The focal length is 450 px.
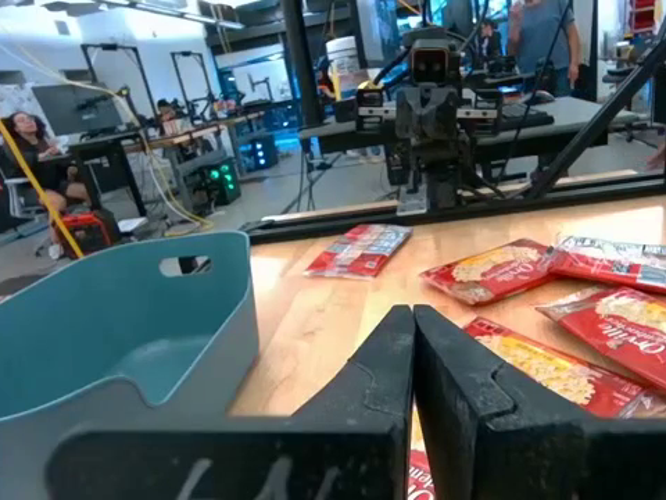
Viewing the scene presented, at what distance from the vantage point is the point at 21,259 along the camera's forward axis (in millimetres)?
4538

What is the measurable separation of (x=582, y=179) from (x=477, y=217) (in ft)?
0.69

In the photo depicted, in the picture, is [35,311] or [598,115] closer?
[35,311]

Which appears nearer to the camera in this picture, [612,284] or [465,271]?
[612,284]

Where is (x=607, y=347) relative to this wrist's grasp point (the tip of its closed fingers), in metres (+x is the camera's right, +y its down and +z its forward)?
(0.198, 0.058, 0.229)

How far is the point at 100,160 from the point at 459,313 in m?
5.15

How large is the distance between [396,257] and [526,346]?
0.29 meters

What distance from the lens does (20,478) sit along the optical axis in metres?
0.25

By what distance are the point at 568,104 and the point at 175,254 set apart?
1252mm

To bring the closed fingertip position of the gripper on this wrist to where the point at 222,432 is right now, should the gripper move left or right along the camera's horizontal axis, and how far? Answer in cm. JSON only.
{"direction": "left", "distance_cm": 2.9}

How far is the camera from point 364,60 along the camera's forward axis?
41.13 inches

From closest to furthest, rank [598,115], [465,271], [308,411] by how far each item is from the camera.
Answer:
[308,411], [465,271], [598,115]

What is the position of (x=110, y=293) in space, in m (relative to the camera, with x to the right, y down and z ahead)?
(-0.230, 0.046, 0.488)

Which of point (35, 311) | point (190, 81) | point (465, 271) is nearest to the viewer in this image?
point (35, 311)

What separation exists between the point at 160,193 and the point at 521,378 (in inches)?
203.17

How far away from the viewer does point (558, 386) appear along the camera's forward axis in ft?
1.04

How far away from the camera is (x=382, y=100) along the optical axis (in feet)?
1.89

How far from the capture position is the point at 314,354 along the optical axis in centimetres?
45.0

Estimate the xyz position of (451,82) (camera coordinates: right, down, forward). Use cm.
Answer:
(15.0, -21.0, 55.4)

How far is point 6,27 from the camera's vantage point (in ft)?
16.85

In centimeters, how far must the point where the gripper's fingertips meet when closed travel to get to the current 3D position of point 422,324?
1.7

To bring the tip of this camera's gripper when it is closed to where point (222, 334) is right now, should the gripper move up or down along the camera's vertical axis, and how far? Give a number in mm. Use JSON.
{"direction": "down", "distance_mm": 47}

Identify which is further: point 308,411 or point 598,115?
point 598,115

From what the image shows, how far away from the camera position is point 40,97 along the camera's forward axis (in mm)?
4295

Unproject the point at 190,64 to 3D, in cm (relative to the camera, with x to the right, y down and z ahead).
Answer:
(-173.3, -227.9, 569.7)

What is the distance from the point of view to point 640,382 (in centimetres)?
31.1

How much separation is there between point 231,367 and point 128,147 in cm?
479.5
